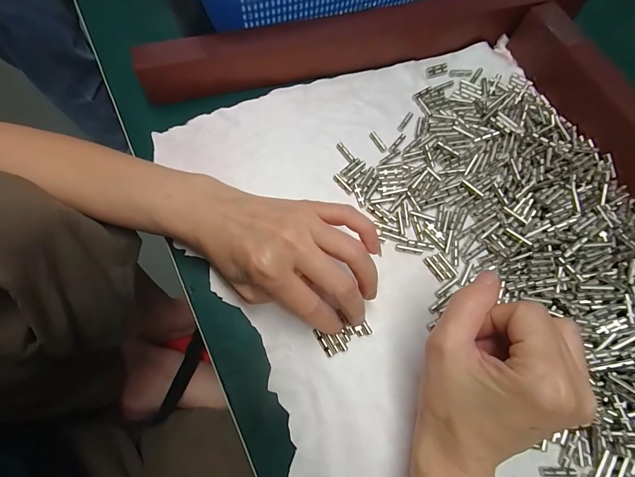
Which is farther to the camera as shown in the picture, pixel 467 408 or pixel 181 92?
pixel 181 92

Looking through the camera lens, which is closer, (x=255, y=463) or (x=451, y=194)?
(x=255, y=463)

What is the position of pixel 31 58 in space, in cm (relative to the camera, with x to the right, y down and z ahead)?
(-57.4, -36.1, 63.9)

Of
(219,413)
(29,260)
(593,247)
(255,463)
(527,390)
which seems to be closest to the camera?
(527,390)

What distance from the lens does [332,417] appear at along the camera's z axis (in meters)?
0.203

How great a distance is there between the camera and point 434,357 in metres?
0.168

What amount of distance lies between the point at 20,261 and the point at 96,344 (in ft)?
0.340

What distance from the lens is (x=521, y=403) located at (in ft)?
0.462

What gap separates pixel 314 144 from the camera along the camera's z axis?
0.273 meters

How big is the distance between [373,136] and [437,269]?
0.123 m

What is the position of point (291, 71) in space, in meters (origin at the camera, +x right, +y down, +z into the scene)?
(-0.023, -0.152, 0.289)

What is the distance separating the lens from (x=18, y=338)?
0.174 metres

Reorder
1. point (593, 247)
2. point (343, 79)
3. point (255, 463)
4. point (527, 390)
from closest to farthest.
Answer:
point (527, 390), point (255, 463), point (593, 247), point (343, 79)

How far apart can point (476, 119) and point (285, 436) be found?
0.290 m

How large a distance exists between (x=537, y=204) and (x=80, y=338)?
1.130 feet

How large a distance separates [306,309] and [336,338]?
49 mm

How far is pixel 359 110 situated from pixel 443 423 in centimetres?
24.2

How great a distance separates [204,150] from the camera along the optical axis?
265 millimetres

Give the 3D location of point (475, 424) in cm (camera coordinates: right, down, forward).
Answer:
(7.6, 8.9, 15.2)

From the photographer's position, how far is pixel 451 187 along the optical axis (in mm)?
257

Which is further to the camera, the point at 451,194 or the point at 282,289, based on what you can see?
the point at 451,194

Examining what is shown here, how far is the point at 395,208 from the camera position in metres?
0.251

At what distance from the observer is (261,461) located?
0.196 metres
